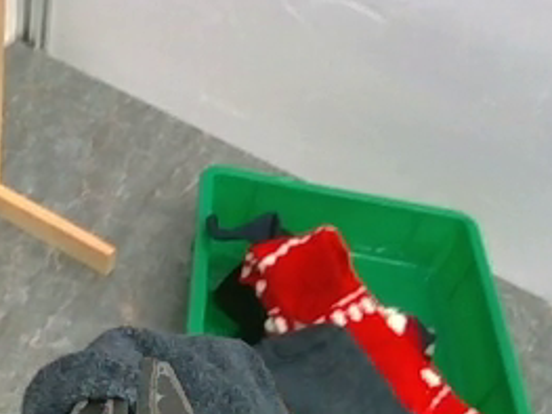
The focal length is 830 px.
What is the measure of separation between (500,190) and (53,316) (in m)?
0.438

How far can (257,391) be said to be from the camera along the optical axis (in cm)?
16.0

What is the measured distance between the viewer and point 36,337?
0.603 m

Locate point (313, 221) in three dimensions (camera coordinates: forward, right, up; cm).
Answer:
(74.9, 3.1, -1.4)

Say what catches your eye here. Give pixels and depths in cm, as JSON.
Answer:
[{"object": "dark blue-grey sock", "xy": [227, 383], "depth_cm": 15.4}]

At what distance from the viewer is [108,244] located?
27.77 inches

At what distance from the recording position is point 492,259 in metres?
0.854

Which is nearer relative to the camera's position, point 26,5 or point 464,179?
point 464,179

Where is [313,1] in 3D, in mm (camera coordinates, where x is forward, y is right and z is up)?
(808, 32, 192)

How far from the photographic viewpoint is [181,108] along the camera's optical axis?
3.041 ft

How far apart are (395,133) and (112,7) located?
0.335 meters

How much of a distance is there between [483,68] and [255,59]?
0.734 ft

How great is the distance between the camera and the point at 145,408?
0.372 feet

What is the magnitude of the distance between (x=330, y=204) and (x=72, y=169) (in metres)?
0.242

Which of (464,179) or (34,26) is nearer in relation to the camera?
(464,179)

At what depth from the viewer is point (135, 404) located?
0.381 ft

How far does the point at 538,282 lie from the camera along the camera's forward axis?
0.845 metres
